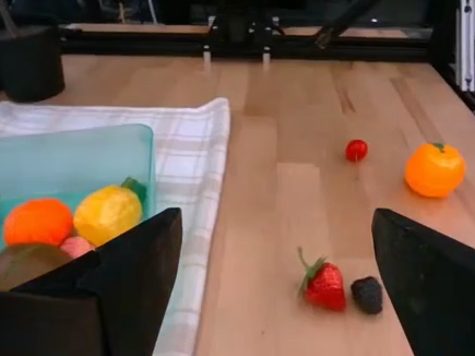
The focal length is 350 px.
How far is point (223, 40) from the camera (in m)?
0.643
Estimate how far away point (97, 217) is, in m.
0.280
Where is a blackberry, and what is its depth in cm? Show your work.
Location: (367, 294)
Edges: (366, 277), (366, 313)
Apparent span = 313 - 277 = 36 px
Real span ≈ 2.6 cm
Depth = focal length · real span / apparent span = 350 · 2.6 / 36 = 25.3 cm
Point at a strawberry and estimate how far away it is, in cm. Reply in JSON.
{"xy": [324, 285], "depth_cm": 25.9}
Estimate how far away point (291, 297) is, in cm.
27.5
